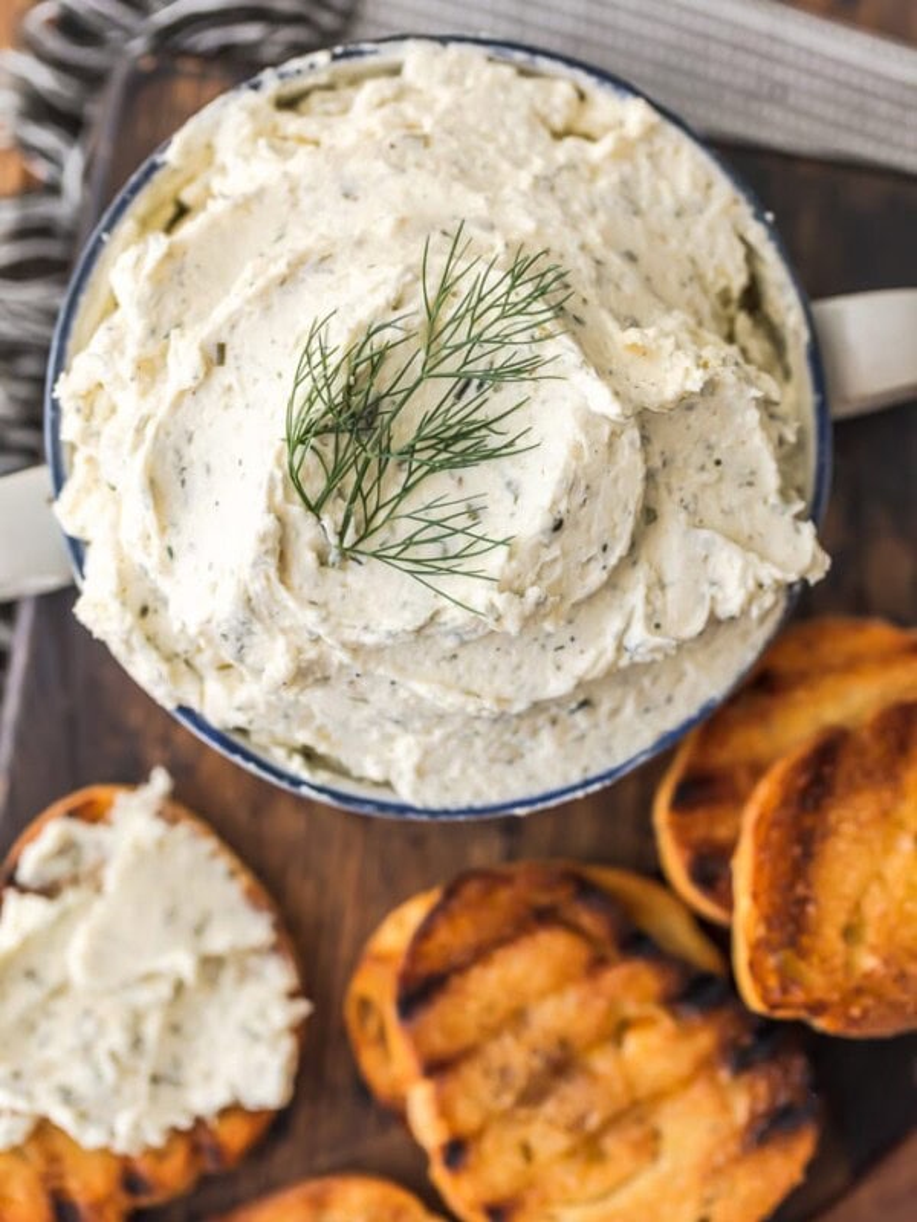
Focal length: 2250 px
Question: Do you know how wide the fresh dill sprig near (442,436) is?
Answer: 3.1 cm

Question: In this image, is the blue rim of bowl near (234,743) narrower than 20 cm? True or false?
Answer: true

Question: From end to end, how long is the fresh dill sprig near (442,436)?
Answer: 4.8 cm

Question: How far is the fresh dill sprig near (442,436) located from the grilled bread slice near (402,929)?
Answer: 10.9 cm

